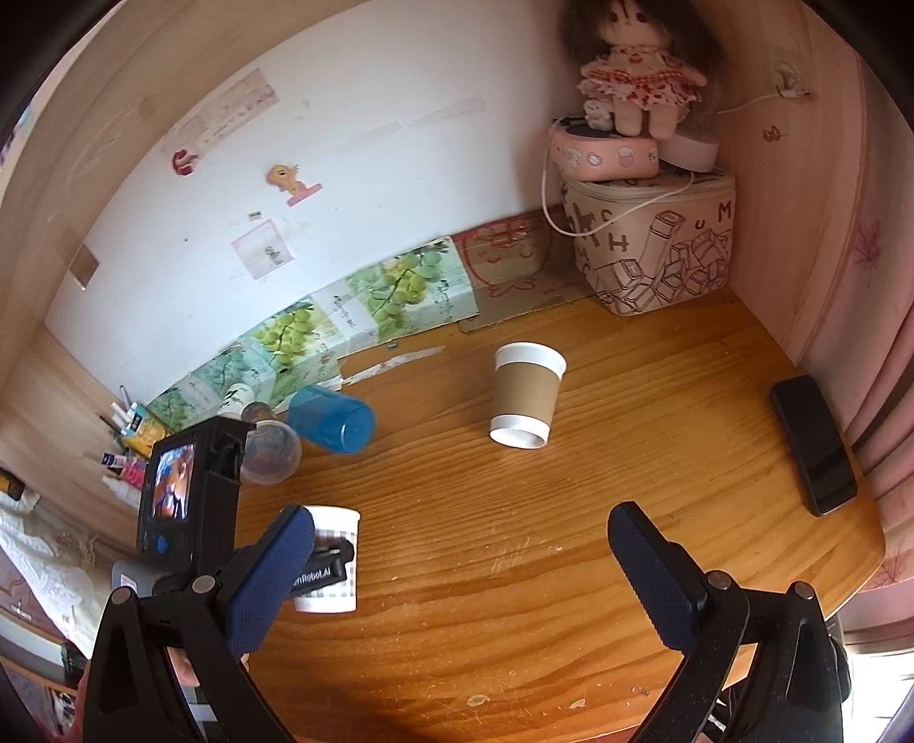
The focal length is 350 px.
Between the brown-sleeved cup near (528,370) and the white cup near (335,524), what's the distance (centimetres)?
The Euclidean distance from the brown-sleeved cup near (528,370) to the white cup near (335,524) measures 21.5 cm.
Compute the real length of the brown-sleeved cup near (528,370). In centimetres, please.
Physically, the brown-sleeved cup near (528,370) is about 10.1 cm in length.
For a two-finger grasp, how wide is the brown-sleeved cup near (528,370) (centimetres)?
The estimated width of the brown-sleeved cup near (528,370) is 5.7 cm.
